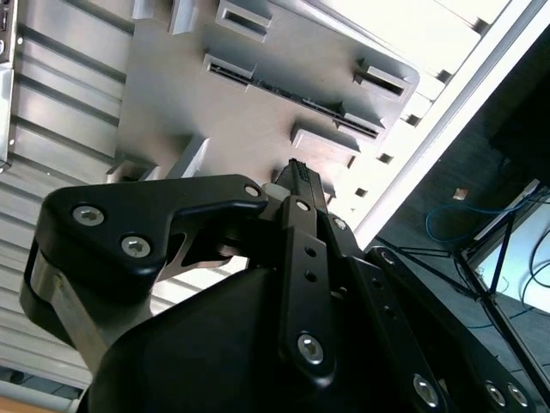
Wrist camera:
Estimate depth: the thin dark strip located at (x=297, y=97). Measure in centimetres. Approximately 26.4 centimetres.
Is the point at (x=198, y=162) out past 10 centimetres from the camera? Yes.
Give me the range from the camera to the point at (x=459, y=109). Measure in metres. Approximately 0.278 metres.
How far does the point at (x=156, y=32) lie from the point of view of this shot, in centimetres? Approximately 25.3 centimetres.
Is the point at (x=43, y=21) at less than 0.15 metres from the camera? No.
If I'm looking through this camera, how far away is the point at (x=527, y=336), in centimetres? Approximately 164.2 centimetres.
